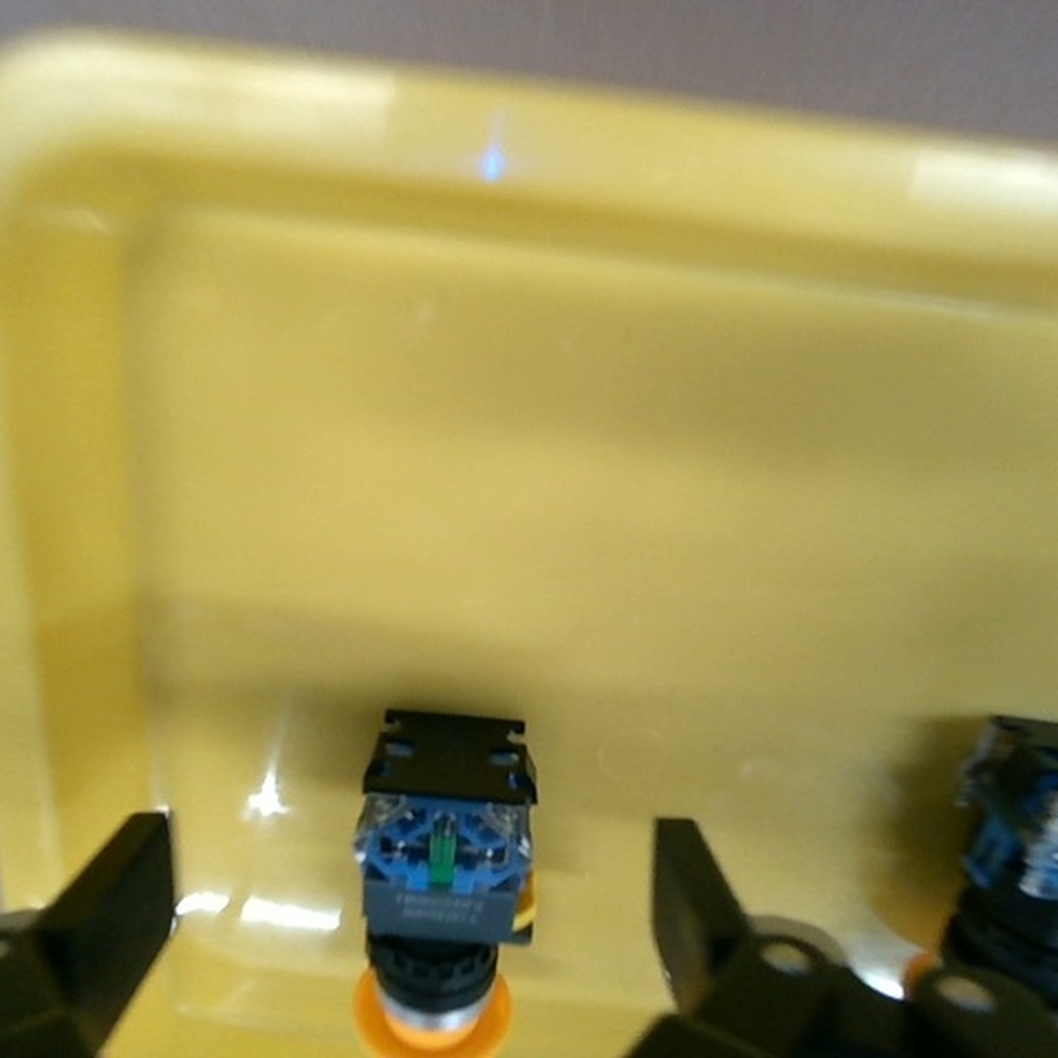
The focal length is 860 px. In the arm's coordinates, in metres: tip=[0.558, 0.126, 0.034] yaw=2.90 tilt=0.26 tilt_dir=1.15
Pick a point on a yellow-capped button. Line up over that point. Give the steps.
Yellow-capped button: at (448, 860)
Spot straight below the gripper: (429, 798)
Gap right in the picture ~ 0.003 m
Gap up in the picture ~ -0.013 m
Picture right, in the arm's axes = (cos(yaw), sin(yaw)) = (cos(2.90), sin(2.90)) = (-0.971, 0.239)
Picture up, in the arm's axes = (-sin(yaw), cos(yaw)) = (-0.239, -0.971)
Move = gap right * picture right + gap up * picture up = 0.003 * (-0.971, 0.239) + (-0.013) * (-0.239, -0.971) = (0.000, 0.013) m
Goal = tip + move = (0.558, 0.126) + (0.000, 0.013) = (0.558, 0.139) m
Length of the move = sqrt(0.000**2 + 0.013**2) = 0.013 m
Lined up already (within 0.02 m)? 0.013 < 0.02, so yes
